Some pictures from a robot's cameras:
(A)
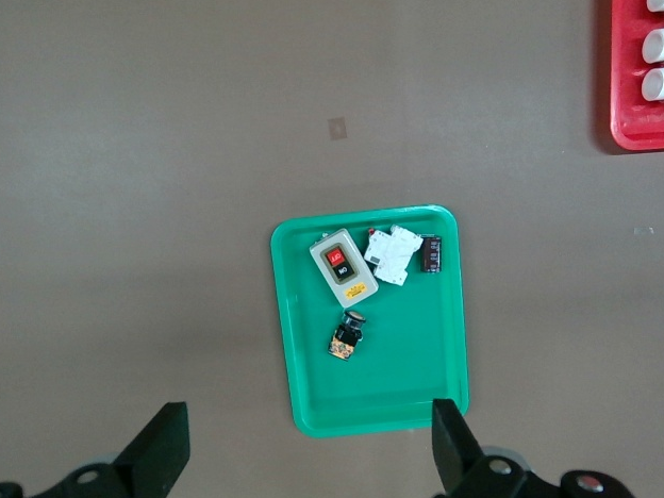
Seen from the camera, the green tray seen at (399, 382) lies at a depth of 632 mm.
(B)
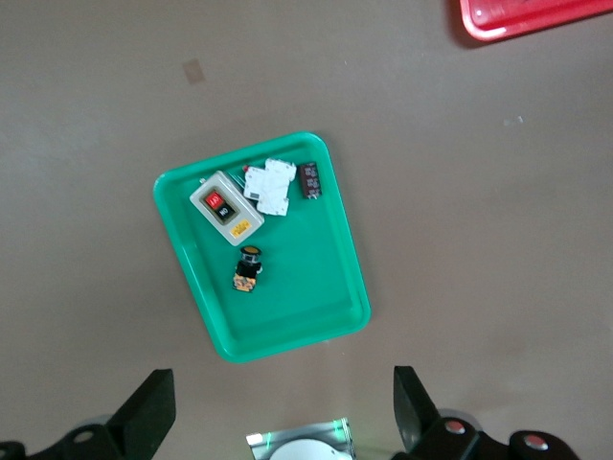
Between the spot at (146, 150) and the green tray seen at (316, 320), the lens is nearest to the spot at (146, 150).
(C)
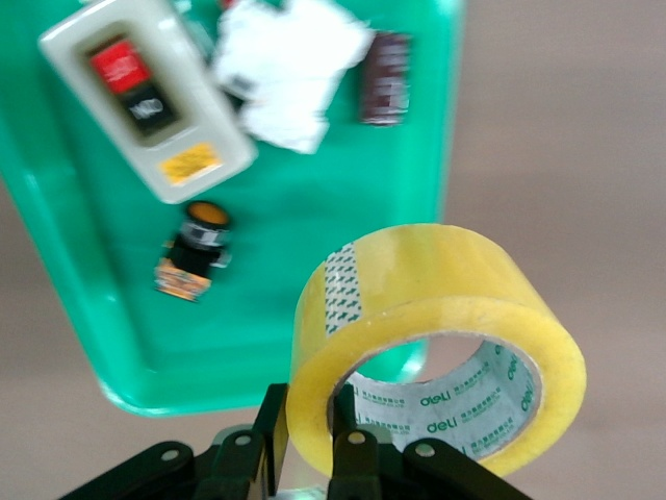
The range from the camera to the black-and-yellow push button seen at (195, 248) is 269 mm.
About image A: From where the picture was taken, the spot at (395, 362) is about 627 mm away.
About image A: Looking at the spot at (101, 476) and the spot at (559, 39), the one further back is the spot at (559, 39).
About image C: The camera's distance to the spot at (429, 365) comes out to 394 mm.
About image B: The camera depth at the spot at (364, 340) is 649 mm.
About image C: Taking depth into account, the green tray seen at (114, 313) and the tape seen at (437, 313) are 275 mm apart.
